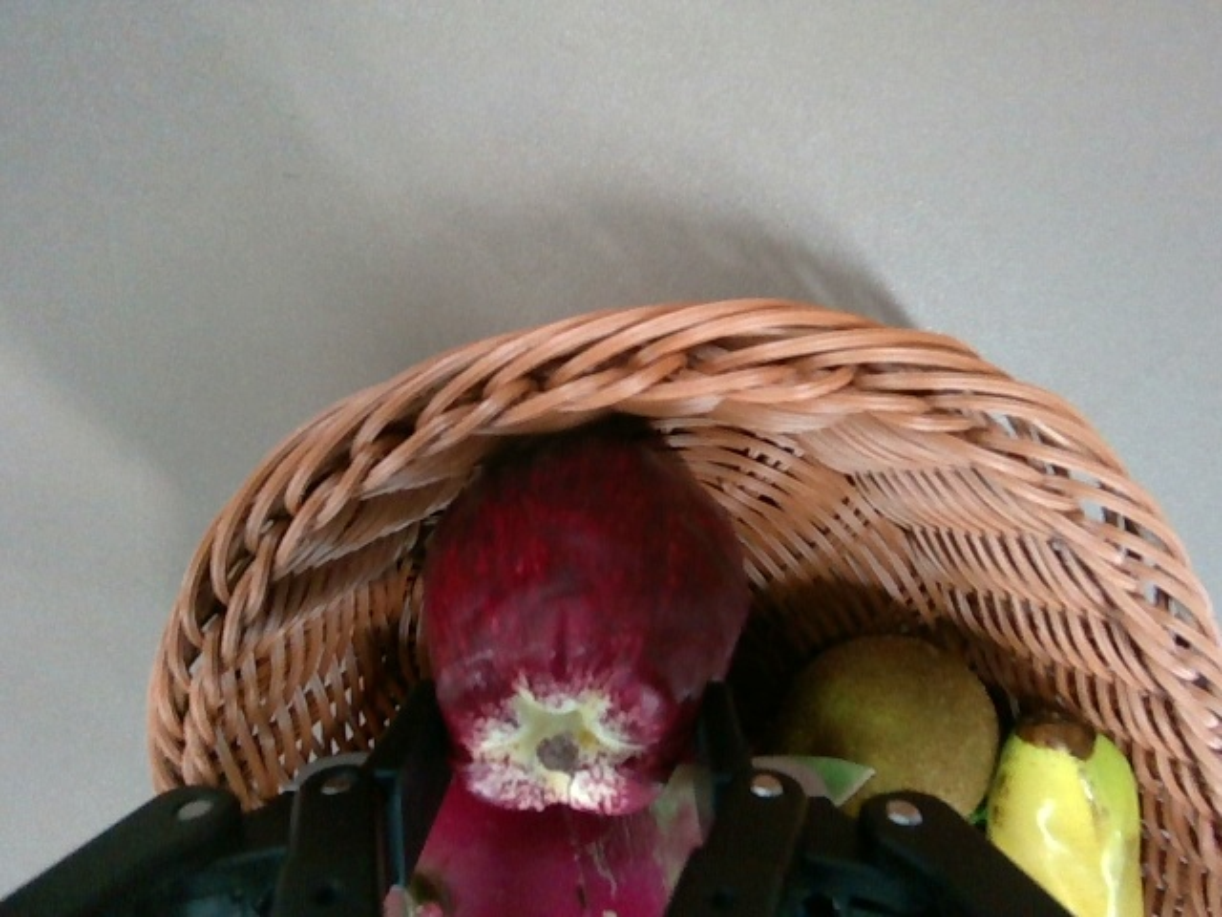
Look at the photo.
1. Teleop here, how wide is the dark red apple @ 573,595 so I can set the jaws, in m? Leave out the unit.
0.058
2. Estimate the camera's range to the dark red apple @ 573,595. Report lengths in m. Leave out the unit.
0.125
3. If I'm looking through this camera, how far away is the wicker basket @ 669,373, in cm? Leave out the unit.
12.4
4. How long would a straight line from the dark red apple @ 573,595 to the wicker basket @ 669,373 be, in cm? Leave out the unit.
4.1
